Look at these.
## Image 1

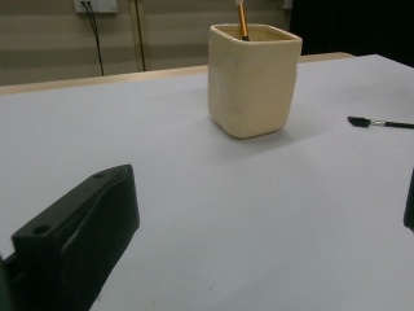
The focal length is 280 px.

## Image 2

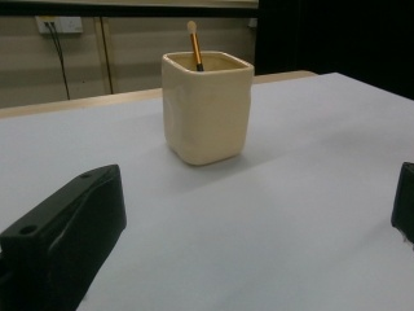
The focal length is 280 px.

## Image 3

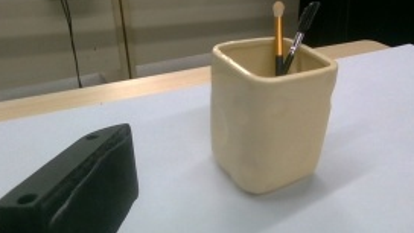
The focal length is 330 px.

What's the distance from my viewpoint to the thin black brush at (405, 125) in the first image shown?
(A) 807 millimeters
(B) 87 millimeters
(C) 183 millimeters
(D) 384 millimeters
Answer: (D)
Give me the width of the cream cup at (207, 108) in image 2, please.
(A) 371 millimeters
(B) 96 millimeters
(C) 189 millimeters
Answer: (B)
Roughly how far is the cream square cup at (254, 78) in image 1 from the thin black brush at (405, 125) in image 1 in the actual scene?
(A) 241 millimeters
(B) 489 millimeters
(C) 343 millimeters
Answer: (A)
